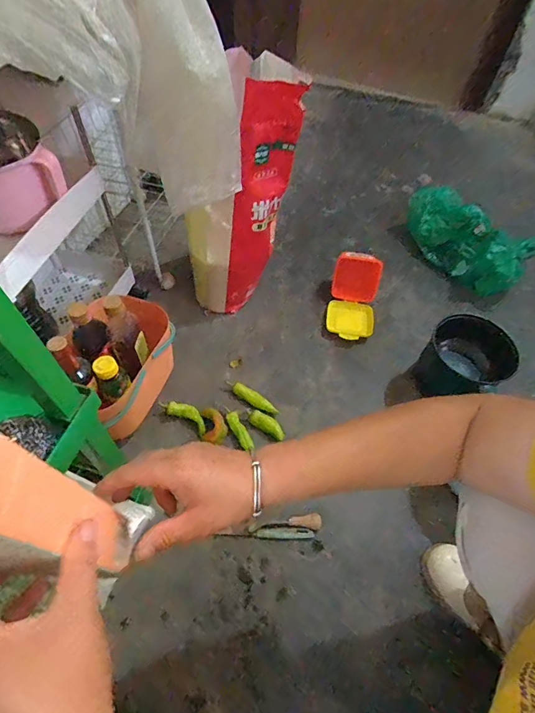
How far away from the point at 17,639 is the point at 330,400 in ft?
2.40

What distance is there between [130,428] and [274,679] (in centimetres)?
46.8

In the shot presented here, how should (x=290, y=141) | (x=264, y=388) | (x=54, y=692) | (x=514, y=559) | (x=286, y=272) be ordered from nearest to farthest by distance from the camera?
(x=54, y=692)
(x=514, y=559)
(x=290, y=141)
(x=264, y=388)
(x=286, y=272)

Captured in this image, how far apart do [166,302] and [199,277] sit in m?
0.14

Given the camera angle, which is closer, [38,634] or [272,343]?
[38,634]

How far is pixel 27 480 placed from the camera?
0.760 ft

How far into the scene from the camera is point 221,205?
771 millimetres

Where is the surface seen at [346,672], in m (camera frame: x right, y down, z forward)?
(0.120, 0.479, 0.596)

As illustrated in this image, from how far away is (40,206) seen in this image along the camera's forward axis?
663mm

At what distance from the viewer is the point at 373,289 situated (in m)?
0.99

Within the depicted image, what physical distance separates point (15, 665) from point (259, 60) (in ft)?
3.04

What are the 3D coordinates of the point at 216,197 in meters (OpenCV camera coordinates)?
(-0.097, -0.301, 0.745)

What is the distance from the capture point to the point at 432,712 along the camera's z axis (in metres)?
0.56

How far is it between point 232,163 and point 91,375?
0.46m

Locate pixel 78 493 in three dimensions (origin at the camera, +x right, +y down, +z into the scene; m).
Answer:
(-0.136, 0.099, 0.284)

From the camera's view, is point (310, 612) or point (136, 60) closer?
point (136, 60)

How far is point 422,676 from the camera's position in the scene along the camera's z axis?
1.912 ft

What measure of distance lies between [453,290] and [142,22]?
0.85 m

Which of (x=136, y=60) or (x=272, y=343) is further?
(x=272, y=343)

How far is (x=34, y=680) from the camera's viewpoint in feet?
0.72

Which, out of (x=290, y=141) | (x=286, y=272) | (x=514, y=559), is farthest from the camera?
(x=286, y=272)

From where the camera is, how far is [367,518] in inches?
27.85

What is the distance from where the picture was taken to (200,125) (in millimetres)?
652
